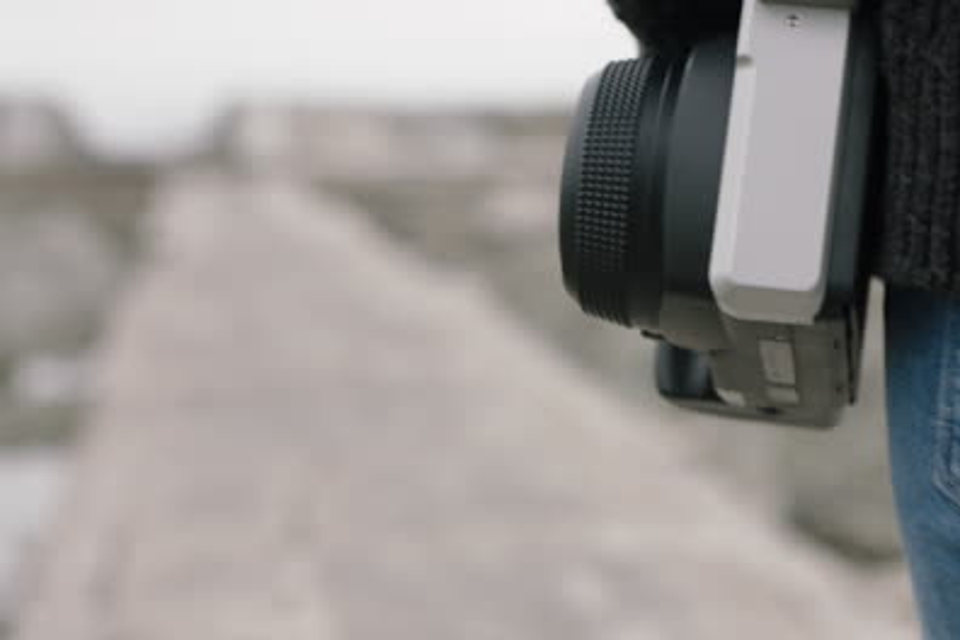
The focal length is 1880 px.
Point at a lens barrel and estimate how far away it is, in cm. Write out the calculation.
Pixel: (648, 190)
Opposite edges: (629, 326), (665, 56)
Size in the image = √((665 - 629)² + (326 - 56)²) = 272 px
Physical size ≈ 8.6 cm
Distance = focal length · physical size / size in the image = 1880 · 8.6 / 272 = 59.4 cm
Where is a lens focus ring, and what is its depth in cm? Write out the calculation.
Pixel: (609, 192)
Opposite edges: (597, 316), (619, 64)
Size in the image = √((619 - 597)² + (316 - 64)²) = 253 px
Physical size ≈ 8.1 cm
Distance = focal length · physical size / size in the image = 1880 · 8.1 / 253 = 60.2 cm
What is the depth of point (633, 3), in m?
0.596
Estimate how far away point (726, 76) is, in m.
0.571
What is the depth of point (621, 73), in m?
0.614
